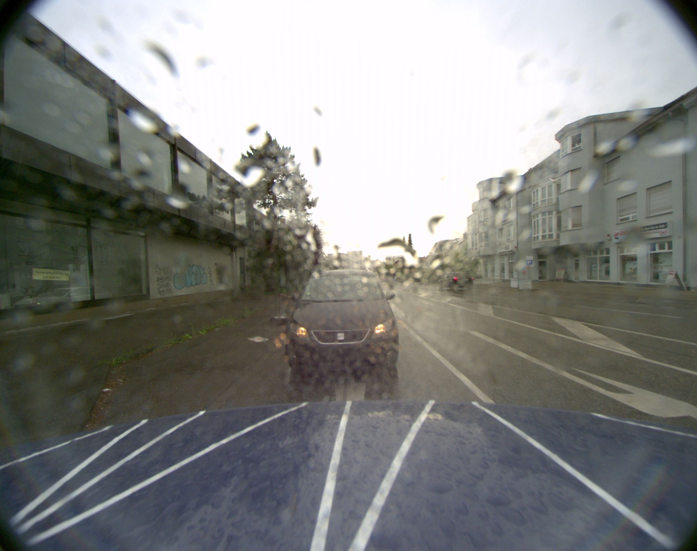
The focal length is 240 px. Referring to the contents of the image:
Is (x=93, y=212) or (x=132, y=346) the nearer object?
(x=132, y=346)

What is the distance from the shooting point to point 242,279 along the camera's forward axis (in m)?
17.7

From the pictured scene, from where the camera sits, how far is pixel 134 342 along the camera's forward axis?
19.4 ft

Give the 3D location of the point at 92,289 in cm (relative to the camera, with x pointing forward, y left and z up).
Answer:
(787, 828, -37)

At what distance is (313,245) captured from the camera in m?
31.2

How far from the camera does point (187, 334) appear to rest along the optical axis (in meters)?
6.80

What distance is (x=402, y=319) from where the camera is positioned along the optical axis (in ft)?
29.0

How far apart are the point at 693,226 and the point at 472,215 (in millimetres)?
20671

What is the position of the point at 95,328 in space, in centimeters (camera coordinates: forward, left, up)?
(712, 741, -147)

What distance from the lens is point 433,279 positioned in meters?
42.6

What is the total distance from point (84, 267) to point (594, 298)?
21.2 m

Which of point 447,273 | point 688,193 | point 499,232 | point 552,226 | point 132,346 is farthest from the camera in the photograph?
point 447,273

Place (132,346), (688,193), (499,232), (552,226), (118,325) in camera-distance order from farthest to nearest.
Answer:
(499,232), (552,226), (688,193), (118,325), (132,346)

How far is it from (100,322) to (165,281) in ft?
10.3

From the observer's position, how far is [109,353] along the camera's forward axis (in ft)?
16.8

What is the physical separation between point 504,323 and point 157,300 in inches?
525

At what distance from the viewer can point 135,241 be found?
11.4m

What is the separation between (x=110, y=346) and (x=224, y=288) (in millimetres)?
10816

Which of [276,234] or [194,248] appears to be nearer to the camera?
[194,248]

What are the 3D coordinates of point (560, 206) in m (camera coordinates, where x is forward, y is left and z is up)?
(20.11, -17.33, 5.86)

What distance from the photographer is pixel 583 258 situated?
1973 centimetres

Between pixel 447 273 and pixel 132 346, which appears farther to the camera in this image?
pixel 447 273

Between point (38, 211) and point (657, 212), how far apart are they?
2823 centimetres
